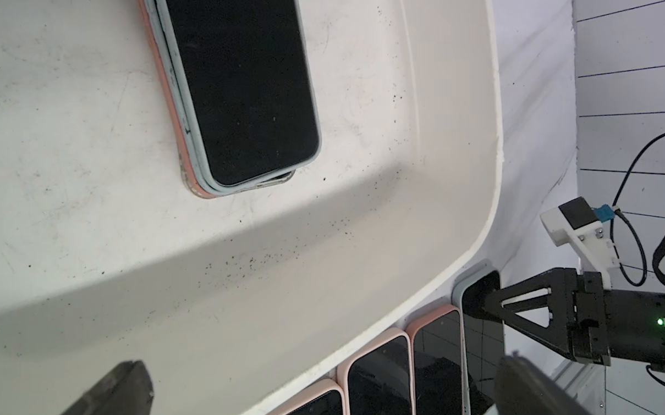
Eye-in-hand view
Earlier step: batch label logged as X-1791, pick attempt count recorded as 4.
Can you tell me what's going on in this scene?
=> A pale, shallow tray with dark specks on it holds a small stack of phones or phone-like items. More of them, with pink and pale blue-grey edges, are lined up just outside the tray. A black robotic gripper reaches in from the right over the end of that row.
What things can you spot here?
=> Phones, pale tray, black robotic gripper, cables, white lined panels
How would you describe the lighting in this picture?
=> Soft, with a broad shadow
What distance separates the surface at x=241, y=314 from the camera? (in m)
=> ~0.247 meters
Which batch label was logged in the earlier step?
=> The batch label logged was X-1791.
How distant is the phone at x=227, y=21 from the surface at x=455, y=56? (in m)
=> ~0.183 meters
